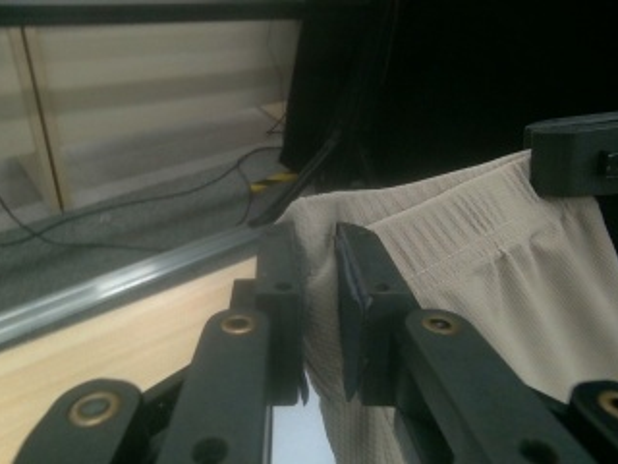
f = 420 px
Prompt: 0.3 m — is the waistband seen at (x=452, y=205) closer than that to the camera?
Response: yes

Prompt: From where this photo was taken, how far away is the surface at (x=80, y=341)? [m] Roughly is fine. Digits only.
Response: 0.3

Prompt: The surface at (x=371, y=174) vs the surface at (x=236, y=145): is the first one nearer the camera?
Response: yes

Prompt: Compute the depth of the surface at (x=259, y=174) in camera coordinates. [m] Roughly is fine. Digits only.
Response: 1.8

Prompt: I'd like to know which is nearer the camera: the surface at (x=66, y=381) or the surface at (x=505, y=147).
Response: surface at (x=66, y=381)

